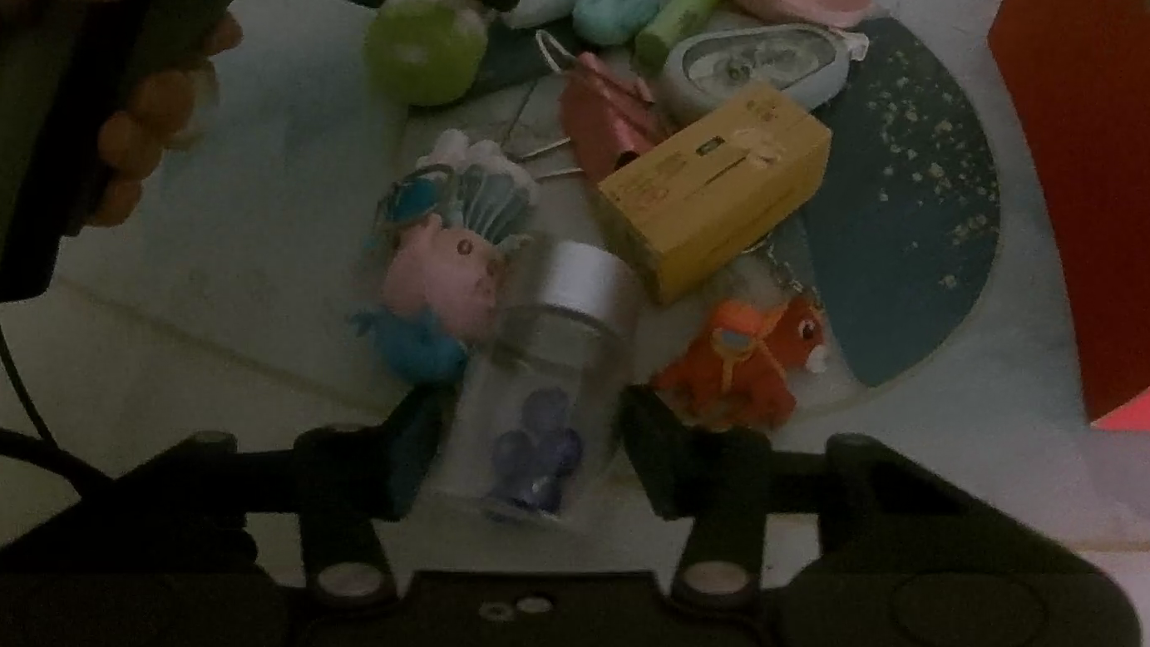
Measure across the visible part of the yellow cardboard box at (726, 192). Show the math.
Actual size ≈ 3.9 cm
Endpoints: (684, 128), (758, 239)
Apparent size = √((758 − 684)² + (239 − 128)²) = 133 px
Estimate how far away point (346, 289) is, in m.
0.192
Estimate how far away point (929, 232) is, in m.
0.177
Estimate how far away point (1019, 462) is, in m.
0.133
